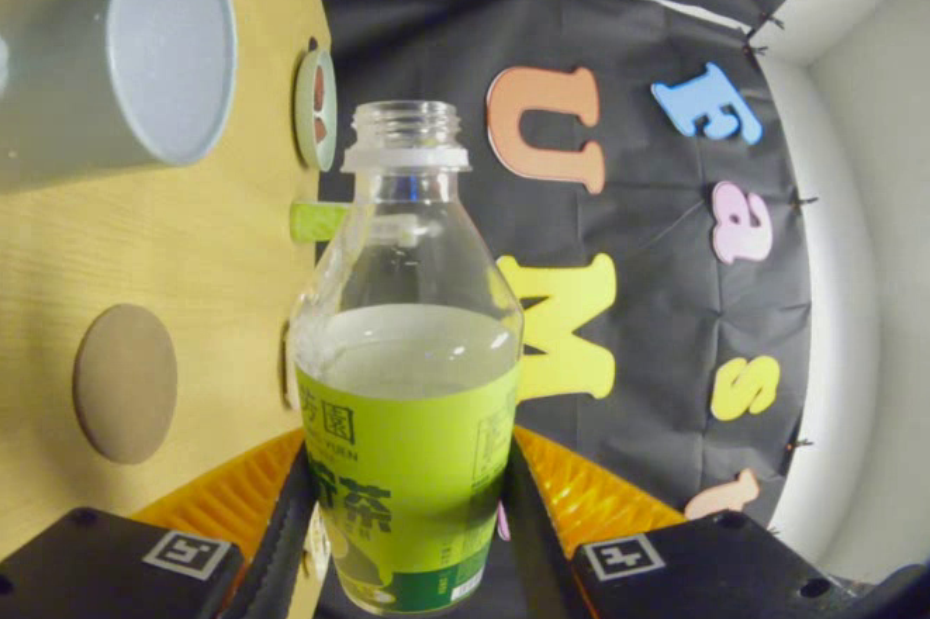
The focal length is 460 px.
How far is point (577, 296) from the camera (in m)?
0.868
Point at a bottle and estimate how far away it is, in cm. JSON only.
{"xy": [405, 320], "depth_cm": 9.9}
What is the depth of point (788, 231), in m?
0.957
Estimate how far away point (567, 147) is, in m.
0.905
